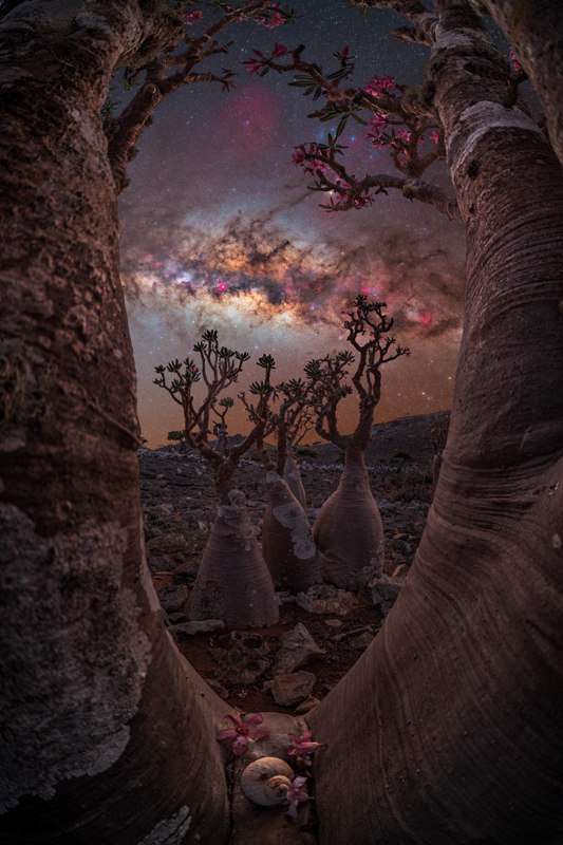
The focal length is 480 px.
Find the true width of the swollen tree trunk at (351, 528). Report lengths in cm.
approx. 50 centimeters
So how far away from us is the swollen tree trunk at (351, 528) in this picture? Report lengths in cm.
approx. 342 centimeters
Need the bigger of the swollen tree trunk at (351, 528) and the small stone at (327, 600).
the swollen tree trunk
